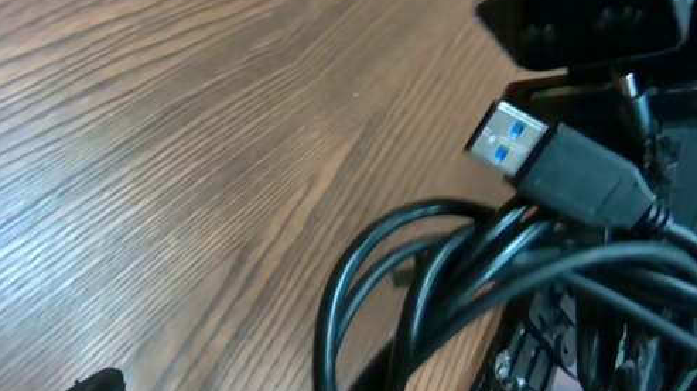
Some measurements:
gripper opening for the USB plug: 2.0 centimeters
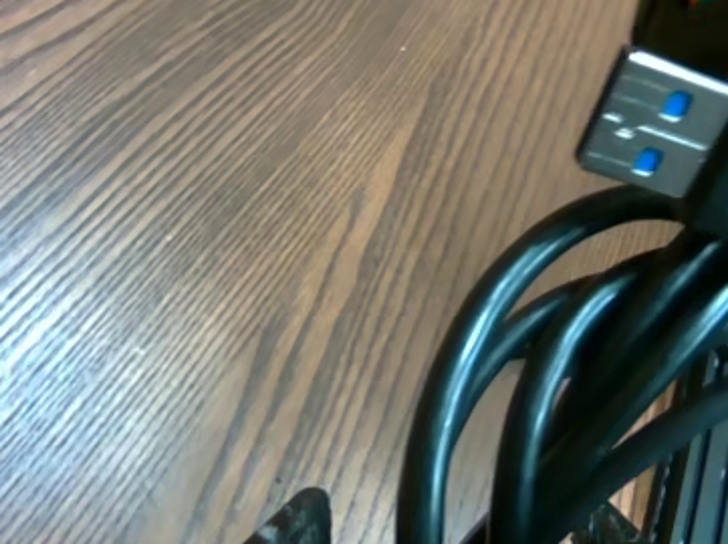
gripper opening for the silvery plug: 1.7 centimeters
